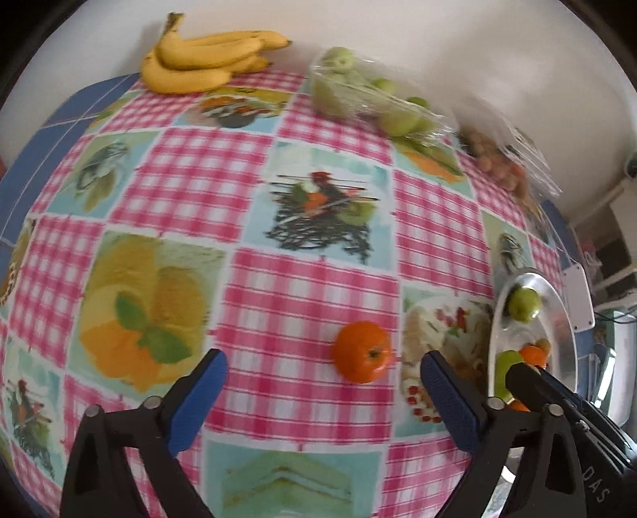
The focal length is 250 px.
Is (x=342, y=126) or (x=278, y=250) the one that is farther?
(x=342, y=126)

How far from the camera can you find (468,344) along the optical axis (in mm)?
184

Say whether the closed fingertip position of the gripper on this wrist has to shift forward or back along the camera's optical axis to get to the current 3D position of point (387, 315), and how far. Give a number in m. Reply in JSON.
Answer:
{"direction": "forward", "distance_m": 0.043}

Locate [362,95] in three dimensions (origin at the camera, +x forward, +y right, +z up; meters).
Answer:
(0.200, 0.041, 0.194)

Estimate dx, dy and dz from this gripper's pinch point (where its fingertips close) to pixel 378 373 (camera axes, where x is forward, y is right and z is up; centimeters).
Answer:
(0.3, 3.2, -1.9)

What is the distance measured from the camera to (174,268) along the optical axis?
148 millimetres

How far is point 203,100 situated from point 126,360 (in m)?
0.298

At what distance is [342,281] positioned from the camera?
0.175 metres

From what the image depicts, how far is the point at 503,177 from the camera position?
0.295m

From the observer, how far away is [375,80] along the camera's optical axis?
0.847 feet

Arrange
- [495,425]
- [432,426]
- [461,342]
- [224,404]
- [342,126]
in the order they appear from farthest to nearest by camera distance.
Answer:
[342,126]
[461,342]
[432,426]
[224,404]
[495,425]

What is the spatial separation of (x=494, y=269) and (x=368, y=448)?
224 millimetres

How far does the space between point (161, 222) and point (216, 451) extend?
0.167 meters

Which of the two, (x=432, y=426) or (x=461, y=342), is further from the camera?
(x=461, y=342)

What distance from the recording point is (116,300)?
0.420 ft

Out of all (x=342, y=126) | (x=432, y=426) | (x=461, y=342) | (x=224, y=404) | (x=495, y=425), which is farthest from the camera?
(x=342, y=126)

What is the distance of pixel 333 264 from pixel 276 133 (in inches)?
5.98

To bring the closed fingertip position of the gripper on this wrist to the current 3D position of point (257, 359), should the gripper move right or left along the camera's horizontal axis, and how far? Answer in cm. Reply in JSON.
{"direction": "left", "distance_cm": 4.0}

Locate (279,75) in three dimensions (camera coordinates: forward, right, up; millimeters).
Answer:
(275, -67, 317)

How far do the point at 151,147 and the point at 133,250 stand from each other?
12.2cm

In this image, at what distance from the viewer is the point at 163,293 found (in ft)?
0.460

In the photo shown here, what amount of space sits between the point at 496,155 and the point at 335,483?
19.52 inches

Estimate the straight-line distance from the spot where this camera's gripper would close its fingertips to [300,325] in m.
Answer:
0.030

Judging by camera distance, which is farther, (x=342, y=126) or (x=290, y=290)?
(x=342, y=126)

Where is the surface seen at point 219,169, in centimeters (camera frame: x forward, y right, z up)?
(18.4, -8.9, 9.7)

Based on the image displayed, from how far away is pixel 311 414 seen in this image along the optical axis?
13.7 centimetres

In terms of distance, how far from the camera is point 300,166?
20.4cm
